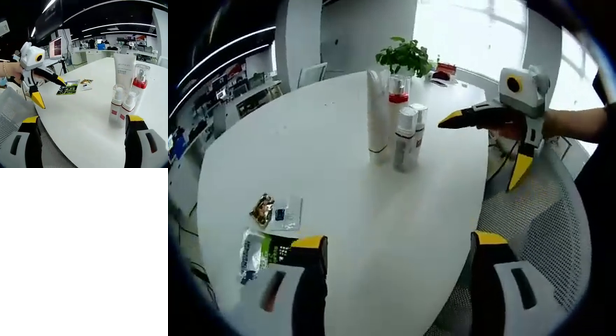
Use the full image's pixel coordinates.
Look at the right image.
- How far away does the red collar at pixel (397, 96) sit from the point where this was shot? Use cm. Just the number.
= 24.6
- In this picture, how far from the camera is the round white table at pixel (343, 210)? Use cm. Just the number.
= 22.2
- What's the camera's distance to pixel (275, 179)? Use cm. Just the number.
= 24.5
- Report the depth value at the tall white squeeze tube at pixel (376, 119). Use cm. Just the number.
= 23.2
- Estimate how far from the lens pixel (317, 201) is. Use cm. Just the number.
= 22.6
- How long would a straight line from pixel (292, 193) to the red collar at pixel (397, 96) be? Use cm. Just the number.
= 26.6
